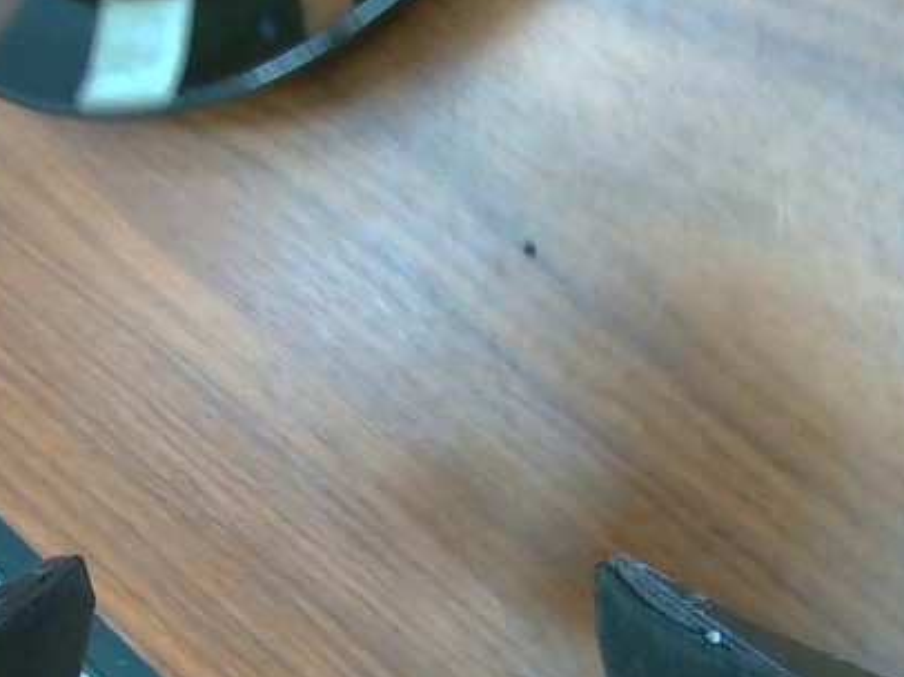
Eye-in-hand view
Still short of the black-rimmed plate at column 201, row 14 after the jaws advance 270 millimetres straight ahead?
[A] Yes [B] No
[B]
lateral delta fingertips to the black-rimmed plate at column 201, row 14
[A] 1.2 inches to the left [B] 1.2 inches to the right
[A]
